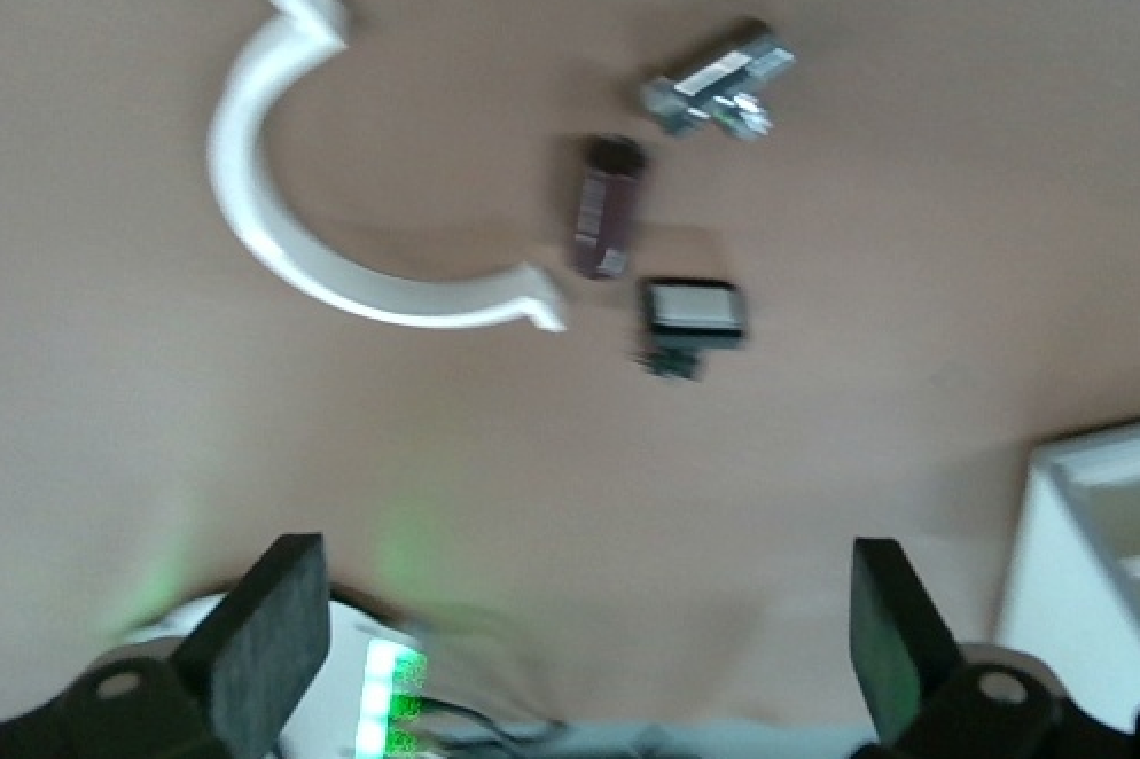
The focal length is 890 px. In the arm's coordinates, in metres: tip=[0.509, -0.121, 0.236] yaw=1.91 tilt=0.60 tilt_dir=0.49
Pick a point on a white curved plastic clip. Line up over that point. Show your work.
White curved plastic clip: pixel (303, 35)
Where the gripper would land: (550, 29)
Gap right in the picture ≈ -0.088 m
Gap up in the picture ≈ 0.014 m
Picture right, in the arm's axes = (cos(yaw), sin(yaw)) = (cos(1.91), sin(1.91)) = (-0.333, 0.943)
Picture up, in the arm's axes = (-sin(yaw), cos(yaw)) = (-0.943, -0.333)
Move = gap right × picture right + gap up × picture up = -0.088 × (-0.333, 0.943) + 0.014 × (-0.943, -0.333) = (0.016, -0.088) m
Target = tip + move = (0.509, -0.121) + (0.016, -0.088) = (0.525, -0.209) m
Length of the move = √(0.016² + (-0.088)²) = 0.089 m
Lined up before the move (within 0.02 m)? 0.089 ≥ 0.02, so no
